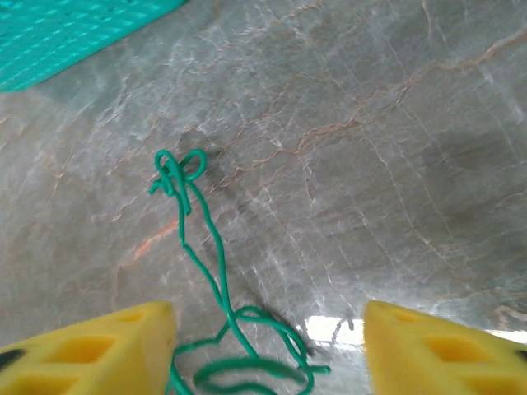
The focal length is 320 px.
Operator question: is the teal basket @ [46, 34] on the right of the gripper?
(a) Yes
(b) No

(b) No

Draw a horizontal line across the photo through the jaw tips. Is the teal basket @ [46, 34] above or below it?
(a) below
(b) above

(b) above

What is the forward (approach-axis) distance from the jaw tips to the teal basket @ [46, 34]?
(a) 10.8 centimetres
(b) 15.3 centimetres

(a) 10.8 centimetres

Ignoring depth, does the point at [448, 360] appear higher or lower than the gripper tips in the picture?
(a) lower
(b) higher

(a) lower

